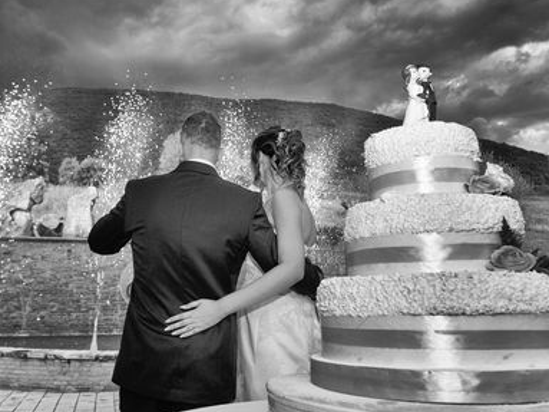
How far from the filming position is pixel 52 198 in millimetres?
24277

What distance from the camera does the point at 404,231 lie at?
1.59 meters

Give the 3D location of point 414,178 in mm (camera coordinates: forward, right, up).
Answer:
(1726, 489, 98)

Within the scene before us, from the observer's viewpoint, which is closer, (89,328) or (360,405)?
(360,405)

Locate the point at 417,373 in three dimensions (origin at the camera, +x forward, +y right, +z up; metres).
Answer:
(1.28, 0.36, -0.42)

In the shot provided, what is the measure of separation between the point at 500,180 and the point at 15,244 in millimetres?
16179

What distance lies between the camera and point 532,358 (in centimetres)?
135

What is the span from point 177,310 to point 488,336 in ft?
4.80

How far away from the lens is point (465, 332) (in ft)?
4.38

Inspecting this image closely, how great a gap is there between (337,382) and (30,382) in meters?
9.29

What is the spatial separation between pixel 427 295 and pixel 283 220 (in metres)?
1.35

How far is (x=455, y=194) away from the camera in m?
1.59

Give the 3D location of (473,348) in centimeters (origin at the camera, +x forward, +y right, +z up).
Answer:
(133, 52, -37)

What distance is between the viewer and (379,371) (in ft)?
4.41

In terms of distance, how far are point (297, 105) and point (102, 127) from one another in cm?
2460

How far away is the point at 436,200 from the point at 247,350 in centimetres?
197

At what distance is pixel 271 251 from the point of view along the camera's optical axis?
100 inches

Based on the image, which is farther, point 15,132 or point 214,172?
point 15,132

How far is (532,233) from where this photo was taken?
108 ft

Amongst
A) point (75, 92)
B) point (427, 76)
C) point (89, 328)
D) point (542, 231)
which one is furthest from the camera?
point (75, 92)

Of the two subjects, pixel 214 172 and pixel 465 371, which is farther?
pixel 214 172

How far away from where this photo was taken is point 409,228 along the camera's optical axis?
5.18 ft

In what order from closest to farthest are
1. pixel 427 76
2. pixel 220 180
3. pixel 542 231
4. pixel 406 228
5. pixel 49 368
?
pixel 406 228, pixel 427 76, pixel 220 180, pixel 49 368, pixel 542 231
